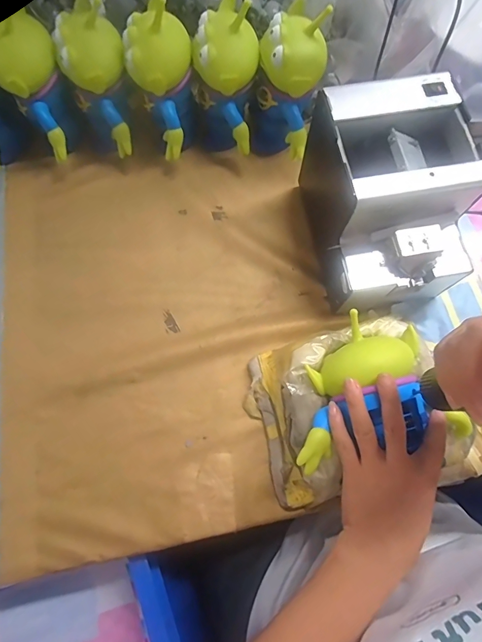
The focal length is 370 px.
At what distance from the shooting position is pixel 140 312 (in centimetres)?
42.7

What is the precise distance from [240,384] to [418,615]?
0.764 feet

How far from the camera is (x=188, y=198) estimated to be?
472 millimetres

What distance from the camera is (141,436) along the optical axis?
38.4 centimetres

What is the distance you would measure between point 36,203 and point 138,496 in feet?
1.213

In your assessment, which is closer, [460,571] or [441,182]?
[460,571]

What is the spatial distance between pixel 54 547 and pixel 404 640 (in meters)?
0.312

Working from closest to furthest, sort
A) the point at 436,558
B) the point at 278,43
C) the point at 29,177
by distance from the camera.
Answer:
the point at 436,558
the point at 278,43
the point at 29,177

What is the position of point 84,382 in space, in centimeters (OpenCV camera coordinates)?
(-16.7, 6.6, 40.0)

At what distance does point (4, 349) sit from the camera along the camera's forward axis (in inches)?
16.37

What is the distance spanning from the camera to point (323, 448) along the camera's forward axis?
314mm

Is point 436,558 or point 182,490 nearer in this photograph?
point 436,558

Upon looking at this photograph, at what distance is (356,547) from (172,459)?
0.187m

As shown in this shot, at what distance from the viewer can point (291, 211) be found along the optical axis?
1.509 ft

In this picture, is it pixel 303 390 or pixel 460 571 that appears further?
pixel 303 390

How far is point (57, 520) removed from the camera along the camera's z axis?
1.206 ft

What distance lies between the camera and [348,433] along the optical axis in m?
0.314

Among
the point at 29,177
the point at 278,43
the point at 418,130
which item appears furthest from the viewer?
the point at 29,177

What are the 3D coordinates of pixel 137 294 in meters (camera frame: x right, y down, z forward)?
(-0.121, -0.031, 0.433)

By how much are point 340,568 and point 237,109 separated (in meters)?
0.475

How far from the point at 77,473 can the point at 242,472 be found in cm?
16.6

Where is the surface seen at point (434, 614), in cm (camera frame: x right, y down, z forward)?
(11.6, 17.6, 22.2)

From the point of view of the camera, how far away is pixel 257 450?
0.385m
